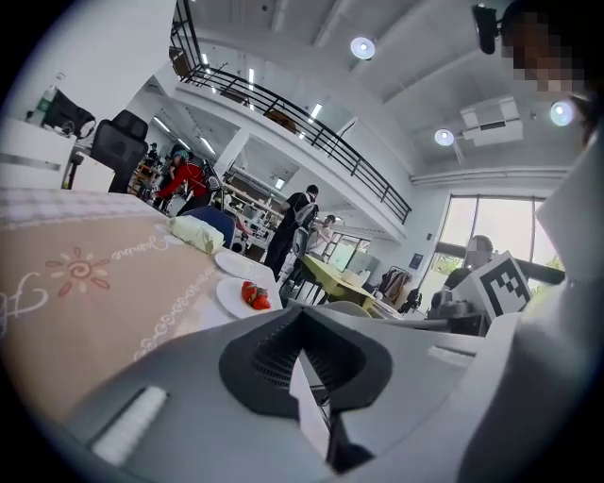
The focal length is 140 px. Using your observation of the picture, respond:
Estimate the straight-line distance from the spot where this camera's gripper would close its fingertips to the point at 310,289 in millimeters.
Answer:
2385

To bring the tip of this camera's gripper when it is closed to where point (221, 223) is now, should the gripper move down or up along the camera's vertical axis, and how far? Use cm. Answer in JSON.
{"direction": "up", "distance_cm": 16.0}

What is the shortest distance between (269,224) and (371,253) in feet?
11.464

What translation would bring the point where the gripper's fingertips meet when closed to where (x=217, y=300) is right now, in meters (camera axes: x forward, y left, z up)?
(0.123, 0.167, -0.063)

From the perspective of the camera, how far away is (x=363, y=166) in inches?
138.36

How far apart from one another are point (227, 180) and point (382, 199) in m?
4.089

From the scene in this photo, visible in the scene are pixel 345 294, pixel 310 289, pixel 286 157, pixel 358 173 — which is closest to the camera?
pixel 345 294

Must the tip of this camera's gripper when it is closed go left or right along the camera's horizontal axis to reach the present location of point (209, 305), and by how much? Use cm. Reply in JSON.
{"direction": "left", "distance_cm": 16.9}

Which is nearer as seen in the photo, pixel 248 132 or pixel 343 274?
pixel 343 274

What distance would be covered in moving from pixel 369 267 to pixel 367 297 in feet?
9.882

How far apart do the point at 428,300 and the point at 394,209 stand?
9.074 ft

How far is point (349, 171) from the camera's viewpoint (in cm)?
340.5

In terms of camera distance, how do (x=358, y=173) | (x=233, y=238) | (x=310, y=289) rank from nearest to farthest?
(x=233, y=238), (x=310, y=289), (x=358, y=173)

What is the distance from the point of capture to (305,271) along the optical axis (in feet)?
6.940

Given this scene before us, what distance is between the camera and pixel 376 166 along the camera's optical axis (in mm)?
3689

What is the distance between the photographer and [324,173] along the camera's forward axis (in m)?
3.002

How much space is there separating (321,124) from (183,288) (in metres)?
3.997

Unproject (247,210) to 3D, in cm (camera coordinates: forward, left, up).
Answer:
(284.1, 113.8, 58.0)

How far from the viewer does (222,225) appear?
899mm

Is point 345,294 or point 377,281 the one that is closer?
point 345,294

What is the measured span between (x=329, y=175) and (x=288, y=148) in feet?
3.560

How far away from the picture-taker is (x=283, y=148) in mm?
2652

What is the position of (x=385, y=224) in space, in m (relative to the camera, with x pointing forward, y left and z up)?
(3.743, -2.372, 0.417)

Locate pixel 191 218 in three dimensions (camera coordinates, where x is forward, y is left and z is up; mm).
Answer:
(392, 359, 65)

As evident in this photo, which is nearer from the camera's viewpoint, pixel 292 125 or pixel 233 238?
pixel 233 238

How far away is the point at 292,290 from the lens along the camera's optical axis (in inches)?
92.56

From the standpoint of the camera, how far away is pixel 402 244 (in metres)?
3.824
